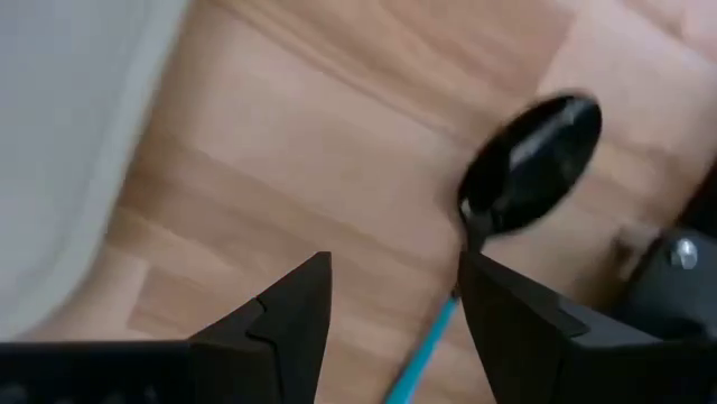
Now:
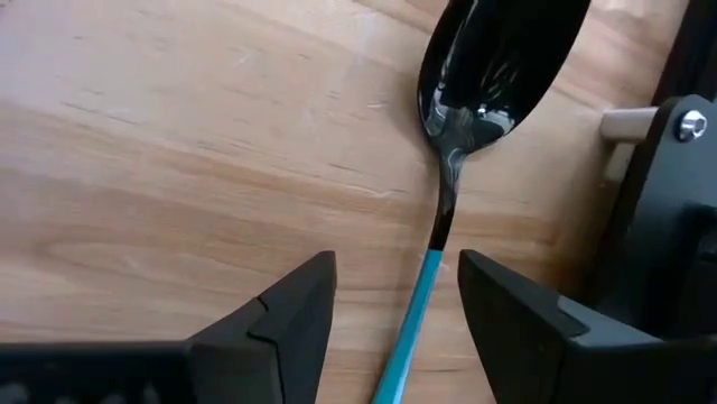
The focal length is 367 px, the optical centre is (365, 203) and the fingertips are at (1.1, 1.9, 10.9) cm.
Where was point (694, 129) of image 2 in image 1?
[683, 261]
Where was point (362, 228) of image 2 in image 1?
[403, 273]
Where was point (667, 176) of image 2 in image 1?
[660, 290]
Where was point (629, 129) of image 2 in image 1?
[638, 242]
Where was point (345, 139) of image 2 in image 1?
[403, 213]
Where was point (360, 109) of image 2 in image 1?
[417, 196]
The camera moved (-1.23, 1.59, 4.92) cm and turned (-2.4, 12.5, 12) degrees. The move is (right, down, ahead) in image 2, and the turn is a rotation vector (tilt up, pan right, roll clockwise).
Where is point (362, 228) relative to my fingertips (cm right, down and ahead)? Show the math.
Match in image 1: (403, 273)
Lens distortion: small
Without the rotation = (403, 273) rotated by (2.4, -12.5, -12) degrees = (335, 256)
Parallax in y = 256 - 228 = 28 px
Pixels from centre = 256 - 203 = 53 px
Depth = (focal length · move down - pixels from centre · move ahead) / parallax = (367 · 1.59 - 53 · 4.92) / 28 = (583.53 - 260.76) / 28 = 322.77 / 28 = 11.5 cm
Right of the camera = (x - centre x) · depth / focal length = (362 - 365) · 11.5 / 367 = -0.1 cm
Down from the camera = (y - centre y) · depth / focal length = (228 - 203) · 11.5 / 367 = 0.8 cm
Offset = (right, down, depth) - fingertips = (-0.1, 0.8, 11.5) - (1.1, 1.9, 10.9) = (-1.2, -1.1, 0.6) cm
Between the fingers? maybe
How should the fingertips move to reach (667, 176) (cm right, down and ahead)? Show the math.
Match in image 1: (660, 290)
Lens distortion: small
Without the rotation = (660, 290) rotated by (2.4, -12.5, -12) degrees = (554, 217)
Parallax in x = 554 - 667 = -113 px
Pixels from centre = 554 - 365 = 189 px
Depth = (focal length · move right - pixels from centre · move ahead) / parallax = (367 · (-1.23) - 189 · 4.92) / (-113) = (-451.41 - 929.88) / (-113) = -1381.29 / (-113) = 12.2 cm
Right of the camera ≈ 10.2 cm
Down from the camera ≈ -0.9 cm
Offset = (right, down, depth) - fingertips = (10.2, -0.9, 12.2) - (1.1, 1.9, 10.9) = (9.1, -2.8, 1.3) cm
Between the fingers? no
